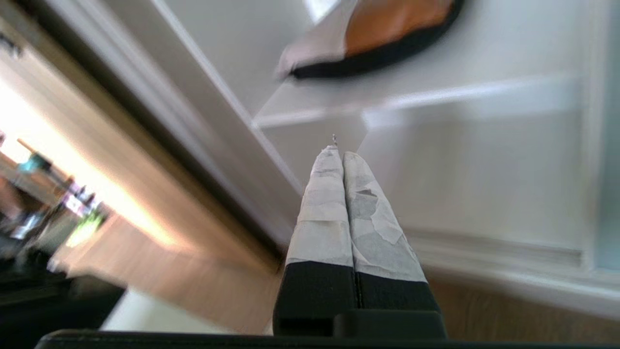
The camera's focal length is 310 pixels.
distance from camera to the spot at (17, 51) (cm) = 62.1
